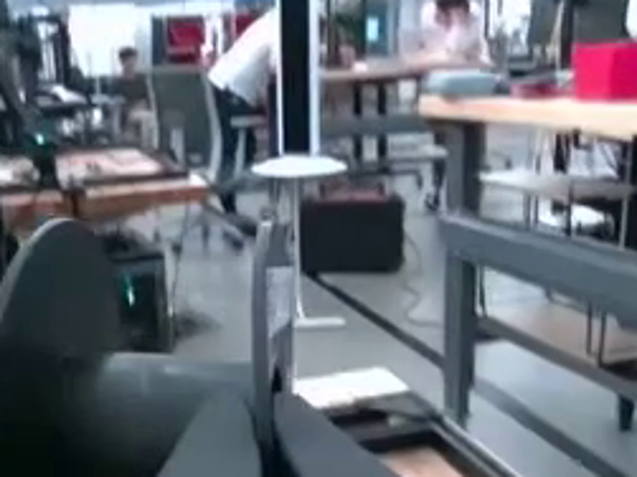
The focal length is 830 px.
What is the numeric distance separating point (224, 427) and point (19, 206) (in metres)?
2.094

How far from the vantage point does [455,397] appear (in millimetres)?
2291

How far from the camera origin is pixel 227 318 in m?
3.599

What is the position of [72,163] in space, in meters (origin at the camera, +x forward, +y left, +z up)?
(2.510, 0.774, 0.237)

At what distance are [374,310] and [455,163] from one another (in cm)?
162.7

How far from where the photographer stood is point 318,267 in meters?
4.172

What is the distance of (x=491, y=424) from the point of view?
258.4cm

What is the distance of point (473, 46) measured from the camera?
478.3 cm

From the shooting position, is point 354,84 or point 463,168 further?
point 354,84

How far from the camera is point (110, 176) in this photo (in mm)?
2312

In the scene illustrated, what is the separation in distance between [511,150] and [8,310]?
2.559m

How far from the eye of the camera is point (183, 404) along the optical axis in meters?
0.115

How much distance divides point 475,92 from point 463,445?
140.0 centimetres

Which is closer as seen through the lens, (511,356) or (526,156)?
(526,156)

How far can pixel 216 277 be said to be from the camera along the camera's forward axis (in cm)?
420.3

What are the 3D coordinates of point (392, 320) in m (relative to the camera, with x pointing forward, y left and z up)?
(3.577, -0.295, -0.355)

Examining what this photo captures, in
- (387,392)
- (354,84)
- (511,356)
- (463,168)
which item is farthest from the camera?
(354,84)

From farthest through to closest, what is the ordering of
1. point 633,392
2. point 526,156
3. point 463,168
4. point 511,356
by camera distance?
point 511,356, point 526,156, point 463,168, point 633,392

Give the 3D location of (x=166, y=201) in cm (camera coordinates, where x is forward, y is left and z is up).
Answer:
(210.9, 39.9, 9.5)

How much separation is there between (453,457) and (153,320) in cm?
221.7

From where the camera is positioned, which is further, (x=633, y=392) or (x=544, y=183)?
(x=544, y=183)

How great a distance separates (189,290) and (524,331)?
7.029 feet

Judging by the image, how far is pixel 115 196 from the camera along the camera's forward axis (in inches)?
82.77
